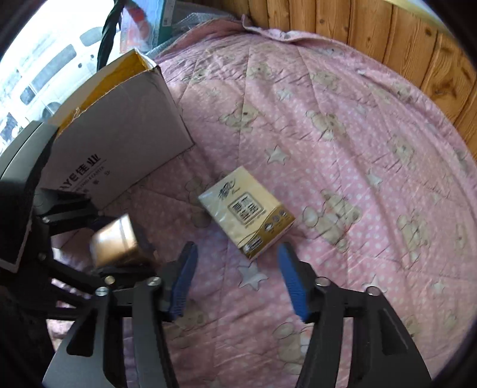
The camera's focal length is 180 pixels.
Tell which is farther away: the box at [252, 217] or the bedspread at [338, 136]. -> The bedspread.
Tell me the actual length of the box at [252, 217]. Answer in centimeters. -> About 7.4 cm.
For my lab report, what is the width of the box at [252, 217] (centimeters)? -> About 5.1 cm.
